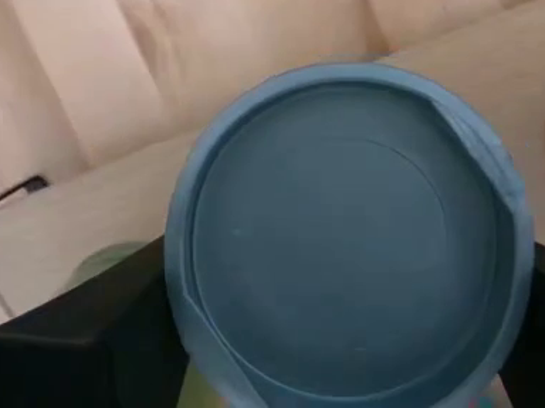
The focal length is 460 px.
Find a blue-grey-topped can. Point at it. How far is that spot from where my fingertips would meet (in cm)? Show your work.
Where the fingertips would meet: at (340, 235), depth ≈ 10.9 cm
Blue-grey-topped can: at (349, 235), depth ≈ 9.1 cm
Forward = object depth - fingertip depth = 9.1 - 10.9 = -1.8 cm
Right of the fingertips ≈ 0.0 cm
Down from the fingertips ≈ -0.3 cm
Total distance = sqrt(forward^2 + right^2 + down^2) = sqrt((-1.8)^2 + 0.0^2 + (-0.3)^2) = 1.8 cm
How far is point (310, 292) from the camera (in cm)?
9.2
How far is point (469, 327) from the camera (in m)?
0.088
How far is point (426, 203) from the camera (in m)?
0.089
